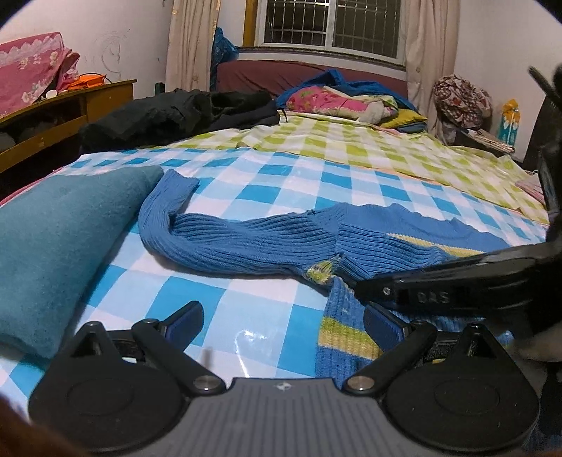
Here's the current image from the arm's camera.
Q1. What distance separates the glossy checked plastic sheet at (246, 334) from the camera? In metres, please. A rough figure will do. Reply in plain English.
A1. From the lens, the glossy checked plastic sheet at (246, 334) is about 0.18 metres away.

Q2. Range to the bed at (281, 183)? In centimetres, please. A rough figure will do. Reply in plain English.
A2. From where the picture was taken, the bed at (281, 183) is about 41 centimetres away.

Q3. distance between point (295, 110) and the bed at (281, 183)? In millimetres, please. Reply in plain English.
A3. Measured in 3D, the distance from point (295, 110) to the bed at (281, 183) is 1483 millimetres.

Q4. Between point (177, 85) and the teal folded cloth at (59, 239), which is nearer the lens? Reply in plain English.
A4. Comparing the teal folded cloth at (59, 239) and point (177, 85), the smaller distance from the camera belongs to the teal folded cloth at (59, 239).

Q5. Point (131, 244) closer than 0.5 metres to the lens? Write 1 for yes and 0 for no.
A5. 1

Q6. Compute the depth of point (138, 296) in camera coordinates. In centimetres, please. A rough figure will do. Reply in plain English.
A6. The depth of point (138, 296) is 20 centimetres.

